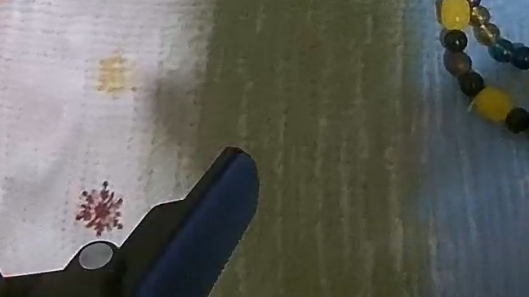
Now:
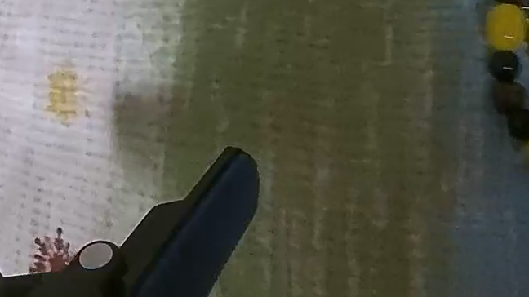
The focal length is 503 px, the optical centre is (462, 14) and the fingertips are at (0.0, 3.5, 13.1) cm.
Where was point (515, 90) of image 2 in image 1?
[463, 59]
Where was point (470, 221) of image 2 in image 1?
[433, 154]
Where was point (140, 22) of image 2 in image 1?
[180, 16]
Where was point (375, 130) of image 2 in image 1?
[361, 89]
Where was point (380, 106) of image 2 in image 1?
[364, 71]
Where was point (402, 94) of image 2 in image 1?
[380, 62]
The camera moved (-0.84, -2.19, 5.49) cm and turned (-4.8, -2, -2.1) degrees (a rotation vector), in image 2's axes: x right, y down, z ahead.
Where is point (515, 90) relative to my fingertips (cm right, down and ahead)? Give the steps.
Match in image 1: (463, 59)
Lens distortion: small
With the camera's turn undone = (463, 59) rotated by (4.8, 2, 2.1) degrees = (480, 17)
Parallax in y = 17 - 90 = -73 px
Pixels from centre = 17 - 14 = 3 px
Depth = (focal length · move down - pixels from centre · move ahead) / parallax = (503 · (-2.19) - 3 · 5.49) / (-73) = (-1101.57 - 16.47) / (-73) = -1118.04 / (-73) = 15.3 cm
Right of the camera = (x - centre x) · depth / focal length = (515 - 462) · 15.3 / 503 = 1.6 cm
Down from the camera = (y - centre y) · depth / focal length = (90 - 14) · 15.3 / 503 = 2.3 cm
Offset = (right, down, depth) - fingertips = (1.6, 2.3, 15.3) - (0.0, 3.5, 13.1) = (1.6, -1.2, 2.2) cm
Is that point where the fingertips would close? no
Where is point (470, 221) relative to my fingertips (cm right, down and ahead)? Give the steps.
Match in image 1: (433, 154)
Lens distortion: large, but it has little effect on this depth
With the camera's turn undone = (433, 154) rotated by (4.8, 2, 2.1) degrees = (447, 109)
Parallax in y = 109 - 221 = -112 px
Pixels from centre = 109 - 14 = 95 px
Depth = (focal length · move down - pixels from centre · move ahead) / parallax = (503 · (-2.19) - 95 · 5.49) / (-112) = (-1101.57 - 521.55) / (-112) = -1623.12 / (-112) = 14.5 cm
Right of the camera ≈ 0.2 cm
Down from the camera ≈ 6.4 cm
Offset = (right, down, depth) - fingertips = (0.2, 6.4, 14.5) - (0.0, 3.5, 13.1) = (0.2, 2.9, 1.4) cm
Is that point where the fingertips would close? no
